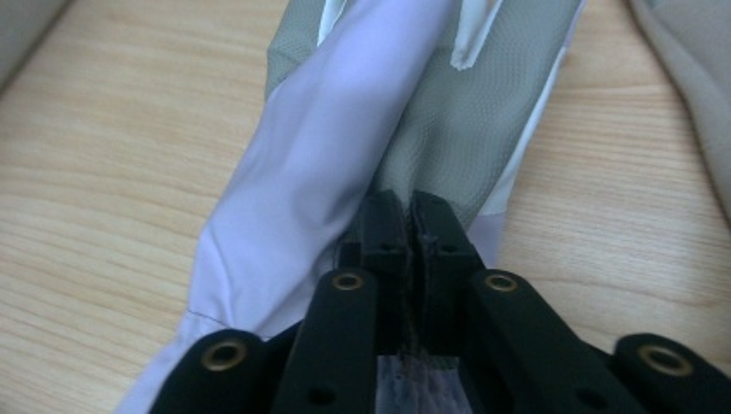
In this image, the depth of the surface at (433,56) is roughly 12.5 cm.
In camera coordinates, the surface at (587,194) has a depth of 13.5 cm.
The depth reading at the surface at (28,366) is 14.3 cm.
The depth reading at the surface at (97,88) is 19.9 cm.
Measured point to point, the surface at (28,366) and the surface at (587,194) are 22.0 cm apart.
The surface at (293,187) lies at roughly 10.0 cm from the camera.
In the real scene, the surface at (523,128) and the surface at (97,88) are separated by 21.3 cm, point to point.
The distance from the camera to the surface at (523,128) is 11.5 cm.
